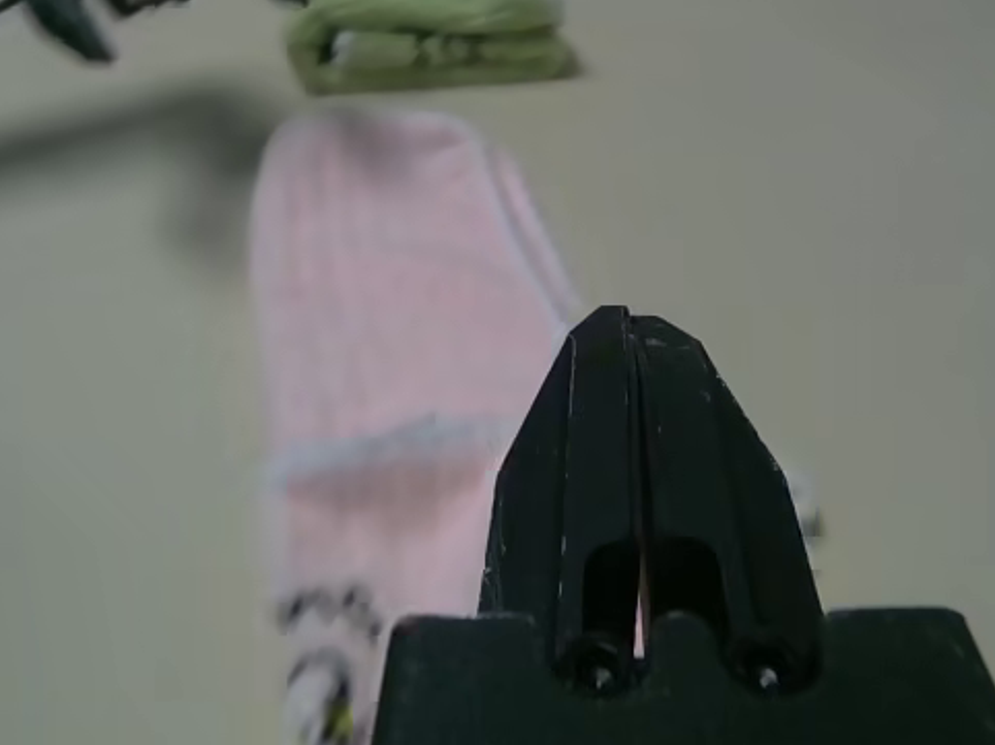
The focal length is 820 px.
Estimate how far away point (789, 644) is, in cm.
6.6
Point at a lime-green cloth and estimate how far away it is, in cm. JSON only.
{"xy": [393, 19], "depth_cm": 48.0}
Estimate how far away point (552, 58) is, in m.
0.50
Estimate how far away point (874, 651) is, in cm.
6.2
